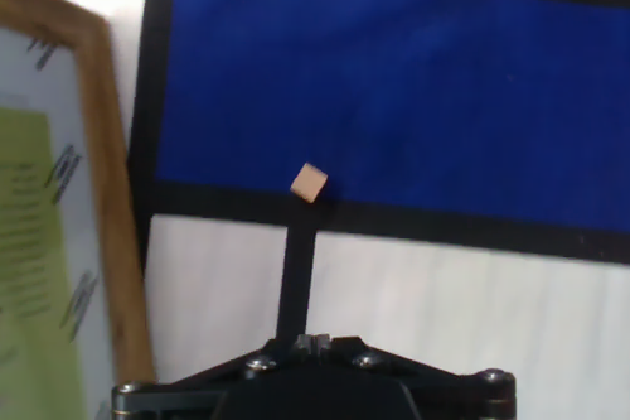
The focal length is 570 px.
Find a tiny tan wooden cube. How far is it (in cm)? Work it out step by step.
Pixel: (311, 179)
Edges: (301, 196), (317, 169)
Size in the image = sqrt((317 - 301)**2 + (196 - 169)**2) = 31 px
True size ~ 2.2 cm
Depth = focal length * true size / size in the image = 570 * 2.2 / 31 = 40.5 cm
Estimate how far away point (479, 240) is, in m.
0.41
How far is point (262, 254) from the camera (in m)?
0.41
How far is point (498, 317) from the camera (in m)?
0.41
